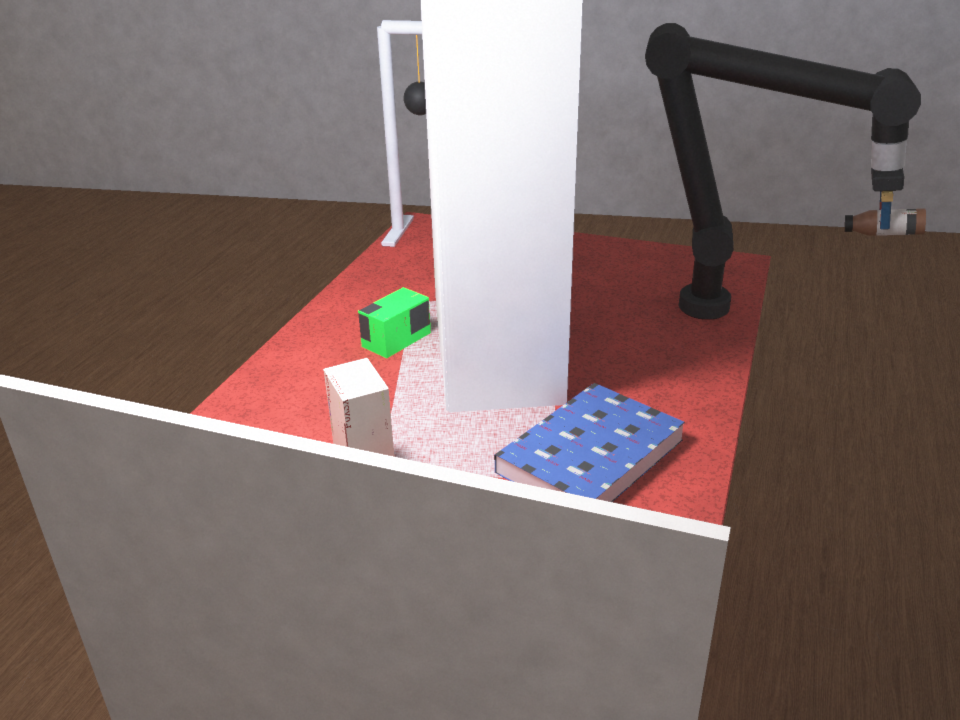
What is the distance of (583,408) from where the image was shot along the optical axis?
1414mm

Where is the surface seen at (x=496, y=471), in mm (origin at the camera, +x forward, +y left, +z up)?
(1338, -25, -166)

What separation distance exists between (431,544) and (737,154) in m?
3.46

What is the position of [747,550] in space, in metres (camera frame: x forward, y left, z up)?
(2.360, -0.702, -0.500)

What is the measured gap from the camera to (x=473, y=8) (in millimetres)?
1147

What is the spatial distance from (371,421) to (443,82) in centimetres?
46.8

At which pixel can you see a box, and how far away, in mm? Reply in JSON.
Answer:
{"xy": [394, 322], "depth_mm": 1601}

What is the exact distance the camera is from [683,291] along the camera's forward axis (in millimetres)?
1743

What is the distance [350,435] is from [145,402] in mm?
1993

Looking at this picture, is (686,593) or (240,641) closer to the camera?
(686,593)

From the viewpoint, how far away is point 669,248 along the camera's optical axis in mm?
1993

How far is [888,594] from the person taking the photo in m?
2.22

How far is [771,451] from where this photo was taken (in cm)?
271.4

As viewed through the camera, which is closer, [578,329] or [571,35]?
[571,35]

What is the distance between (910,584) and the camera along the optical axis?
7.374 feet

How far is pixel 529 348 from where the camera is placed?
1.42 m

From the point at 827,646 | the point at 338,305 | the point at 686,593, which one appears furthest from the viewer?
the point at 827,646

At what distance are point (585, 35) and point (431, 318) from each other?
256.5 cm
